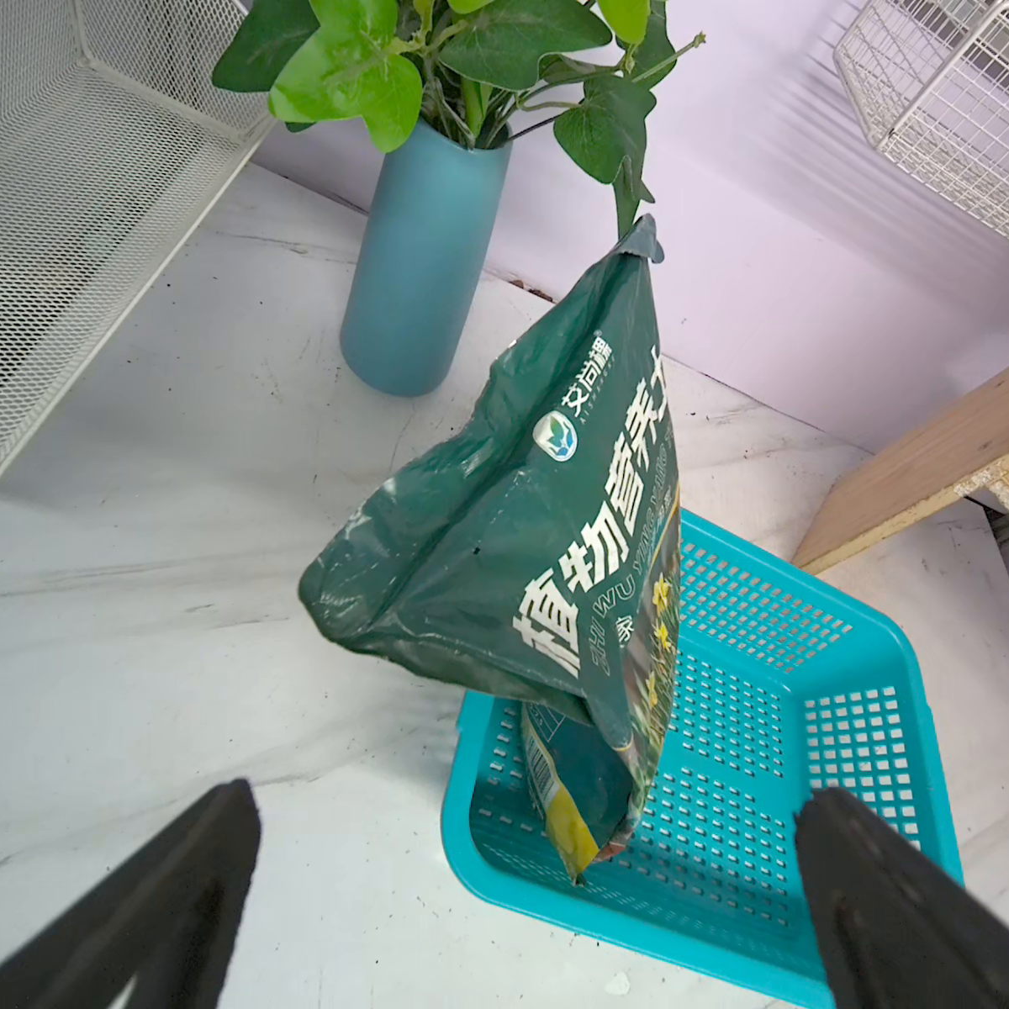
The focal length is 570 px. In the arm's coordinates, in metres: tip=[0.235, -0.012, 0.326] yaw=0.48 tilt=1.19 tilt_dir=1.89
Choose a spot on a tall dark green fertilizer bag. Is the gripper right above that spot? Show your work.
Tall dark green fertilizer bag: at (496, 573)
Going straight down, the gripper lands at: (339, 940)
Offset right in the image ≈ 0.001 m
Offset up in the image ≈ 0.067 m
Image right, in the arm's axes = (cos(yaw), sin(yaw)) = (cos(0.48), sin(0.48)) = (0.887, 0.462)
Image up, in the arm's axes = (-sin(yaw), cos(yaw)) = (-0.462, 0.887)
Move = offset right × image right + offset up × image up = 0.001 × (0.887, 0.462) + 0.067 × (-0.462, 0.887) = (-0.030, 0.060) m
Target = tip + move = (0.235, -0.012) + (-0.030, 0.060) = (0.205, 0.048) m
Length of the move = √((-0.030)² + 0.060²) = 0.067 m
Lined up (within 0.02 m)? 0.067 ≥ 0.02, so no
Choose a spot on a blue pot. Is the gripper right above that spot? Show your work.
Blue pot: at (435, 208)
Going straight down, the gripper lands at: (339, 940)
Offset right in the image ≈ -0.039 m, after correcting for the viewing angle (in raw pixels, the point is right of the landing spot)
Offset up in the image ≈ 0.341 m
Image right, in the arm's axes = (cos(yaw), sin(yaw)) = (cos(0.48), sin(0.48)) = (0.887, 0.462)
Image up, in the arm's axes = (-sin(yaw), cos(yaw)) = (-0.462, 0.887)
Move = offset right × image right + offset up × image up = -0.039 × (0.887, 0.462) + 0.341 × (-0.462, 0.887) = (-0.192, 0.284) m
Target = tip + move = (0.235, -0.012) + (-0.192, 0.284) = (0.043, 0.272) m
Length of the move = √((-0.192)² + 0.284²) = 0.343 m
Lined up (within 0.02 m)? 0.343 ≥ 0.02, so no
